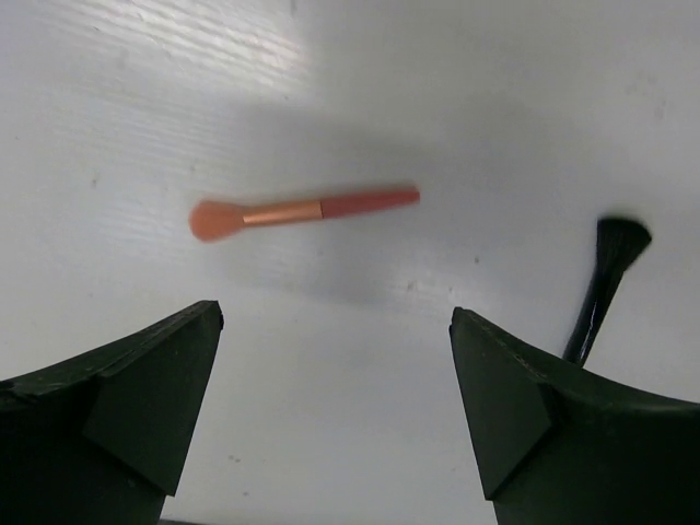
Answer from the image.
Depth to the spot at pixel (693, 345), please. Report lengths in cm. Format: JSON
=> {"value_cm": 27.6}
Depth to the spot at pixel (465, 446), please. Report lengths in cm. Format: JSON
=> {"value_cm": 31.4}
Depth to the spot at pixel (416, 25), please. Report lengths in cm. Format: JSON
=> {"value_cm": 18.8}
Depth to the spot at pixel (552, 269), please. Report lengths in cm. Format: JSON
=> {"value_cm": 24.7}
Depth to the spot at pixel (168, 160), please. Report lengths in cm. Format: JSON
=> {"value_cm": 21.2}
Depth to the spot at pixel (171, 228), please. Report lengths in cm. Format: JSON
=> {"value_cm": 22.8}
